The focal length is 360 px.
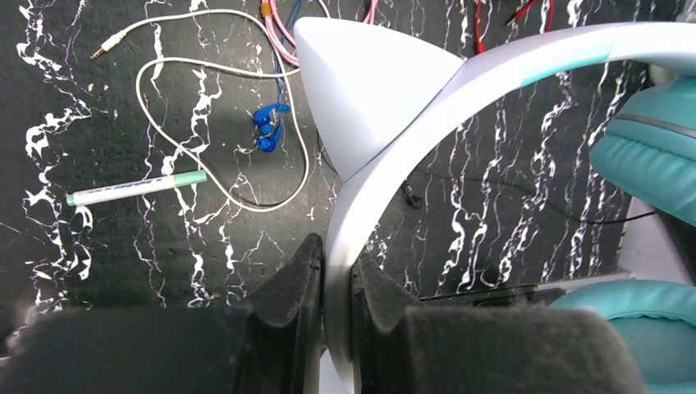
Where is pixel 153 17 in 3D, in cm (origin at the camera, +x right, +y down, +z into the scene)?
(-17.0, -16.5, 31.7)

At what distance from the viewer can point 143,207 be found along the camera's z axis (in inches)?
13.87

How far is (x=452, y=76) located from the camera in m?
0.100

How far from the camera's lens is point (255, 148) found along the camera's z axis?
0.377 meters

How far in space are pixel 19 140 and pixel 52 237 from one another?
0.091 m

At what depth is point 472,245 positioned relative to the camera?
52.2cm

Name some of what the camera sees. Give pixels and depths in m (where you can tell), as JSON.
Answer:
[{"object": "loose white cable", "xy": [206, 170]}, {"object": "marker pen", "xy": [135, 187], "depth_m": 0.339}, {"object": "small blue clip", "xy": [267, 132], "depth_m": 0.368}]

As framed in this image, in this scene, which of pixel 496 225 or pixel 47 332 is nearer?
pixel 47 332

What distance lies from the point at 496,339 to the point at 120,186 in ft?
1.244

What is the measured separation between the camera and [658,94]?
10.6 cm

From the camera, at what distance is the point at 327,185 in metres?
0.417

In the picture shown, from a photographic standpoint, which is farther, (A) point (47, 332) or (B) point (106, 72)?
(B) point (106, 72)

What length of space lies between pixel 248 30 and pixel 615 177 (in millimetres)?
334

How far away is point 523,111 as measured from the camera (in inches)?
19.44

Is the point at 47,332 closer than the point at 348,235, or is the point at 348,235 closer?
the point at 47,332

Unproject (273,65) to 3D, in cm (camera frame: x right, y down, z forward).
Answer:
(-7.0, -13.9, 36.3)

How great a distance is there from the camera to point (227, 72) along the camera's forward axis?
1.146ft
